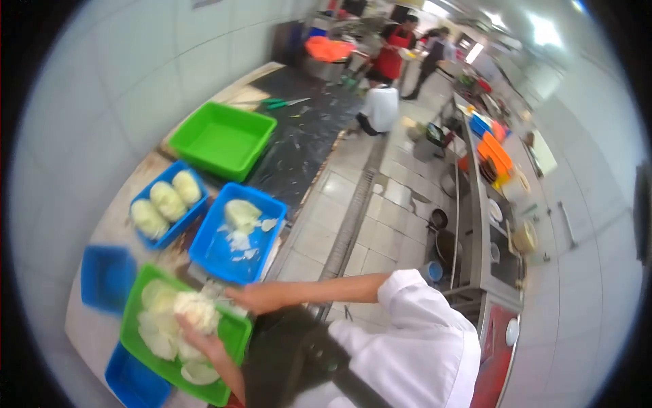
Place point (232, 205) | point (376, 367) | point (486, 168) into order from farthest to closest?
point (486, 168)
point (232, 205)
point (376, 367)

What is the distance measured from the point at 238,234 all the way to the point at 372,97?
1875 mm

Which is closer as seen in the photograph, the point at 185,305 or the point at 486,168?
the point at 185,305

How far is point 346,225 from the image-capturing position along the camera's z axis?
1924 mm

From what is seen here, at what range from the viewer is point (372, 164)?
237.9cm

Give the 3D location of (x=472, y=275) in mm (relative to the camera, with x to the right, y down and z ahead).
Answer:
(888, 398, 1047)

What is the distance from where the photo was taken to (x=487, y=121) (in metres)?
1.713

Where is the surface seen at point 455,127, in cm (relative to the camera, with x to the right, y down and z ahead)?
(168.5, -114.2, 229.9)

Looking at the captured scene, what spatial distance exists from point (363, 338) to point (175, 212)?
68.0 centimetres

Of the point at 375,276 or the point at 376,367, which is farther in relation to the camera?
the point at 375,276

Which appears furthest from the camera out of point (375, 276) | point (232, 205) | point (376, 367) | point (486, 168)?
point (486, 168)

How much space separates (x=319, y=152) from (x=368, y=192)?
4.103ft

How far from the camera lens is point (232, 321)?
56.1cm

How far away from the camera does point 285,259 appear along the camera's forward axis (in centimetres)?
160.6

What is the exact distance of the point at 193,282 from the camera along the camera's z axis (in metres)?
0.573

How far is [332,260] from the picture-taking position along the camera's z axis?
1.732m

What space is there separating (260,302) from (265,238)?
0.330 meters

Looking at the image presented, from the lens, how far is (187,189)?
601 mm

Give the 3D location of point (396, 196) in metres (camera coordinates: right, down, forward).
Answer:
(0.713, -0.168, 2.196)

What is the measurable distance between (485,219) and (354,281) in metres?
1.288

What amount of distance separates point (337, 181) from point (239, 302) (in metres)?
1.787

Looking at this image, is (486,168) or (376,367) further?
(486,168)

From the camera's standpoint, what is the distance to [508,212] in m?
1.423
